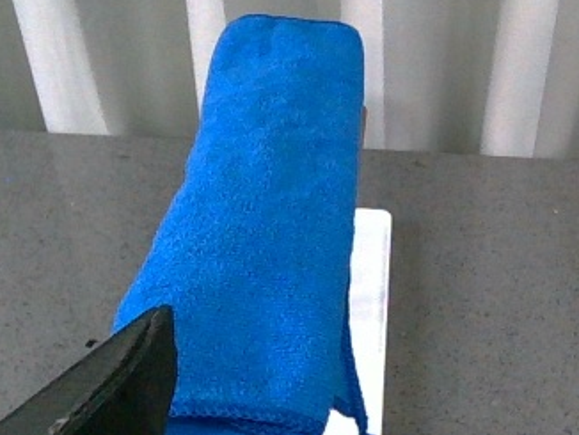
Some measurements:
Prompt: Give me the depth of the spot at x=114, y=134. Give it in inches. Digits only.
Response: 29.4

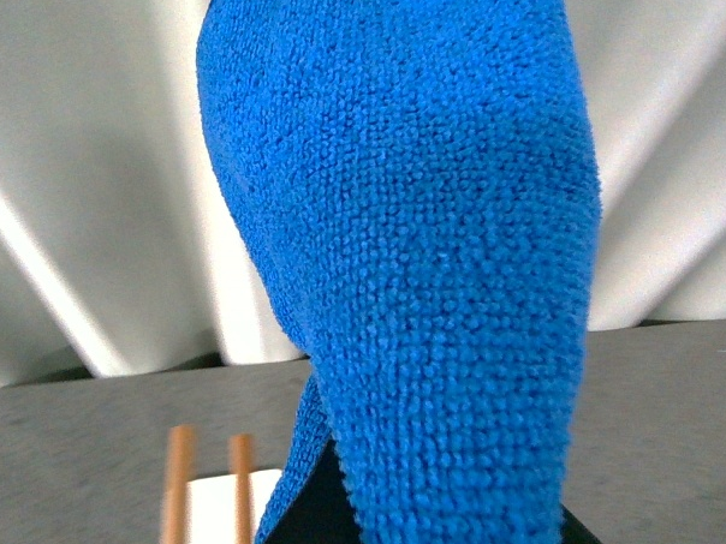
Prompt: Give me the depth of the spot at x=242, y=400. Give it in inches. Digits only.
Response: 19.9

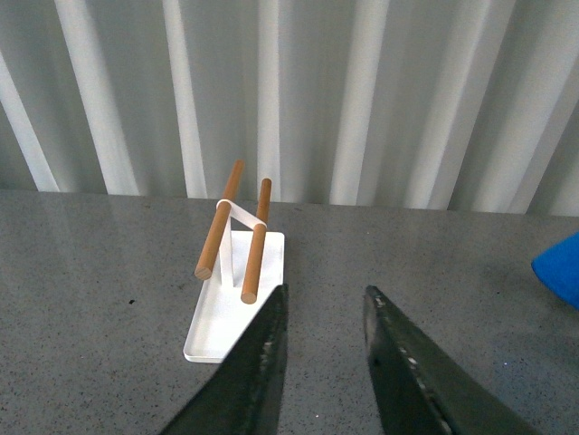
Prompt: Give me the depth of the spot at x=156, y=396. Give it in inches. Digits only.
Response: 14.3

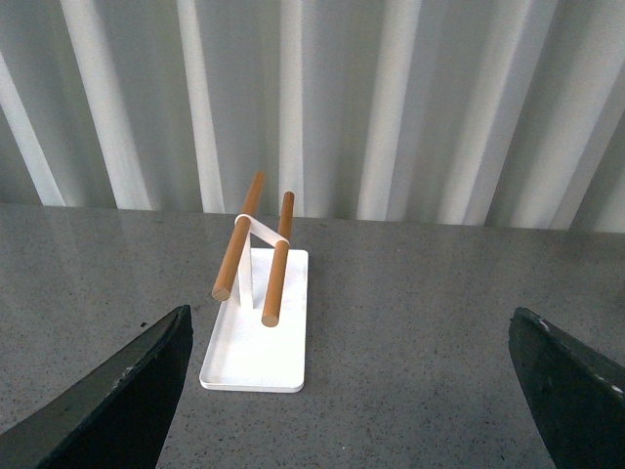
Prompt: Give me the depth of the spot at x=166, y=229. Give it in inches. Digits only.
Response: 26.0

